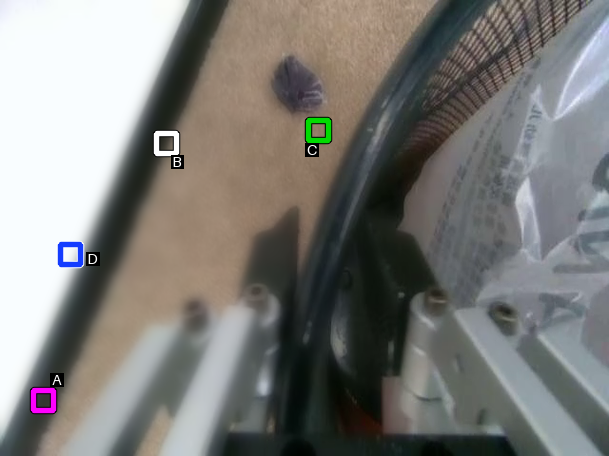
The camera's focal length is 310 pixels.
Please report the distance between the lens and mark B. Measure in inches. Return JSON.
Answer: {"value_in": 14.0}
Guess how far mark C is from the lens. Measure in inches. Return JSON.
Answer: {"value_in": 14.0}
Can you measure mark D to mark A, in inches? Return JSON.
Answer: {"value_in": 5.5}
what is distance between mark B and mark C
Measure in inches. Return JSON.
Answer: {"value_in": 6.9}
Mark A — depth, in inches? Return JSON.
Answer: {"value_in": 13.0}
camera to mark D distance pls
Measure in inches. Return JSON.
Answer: {"value_in": 11.5}
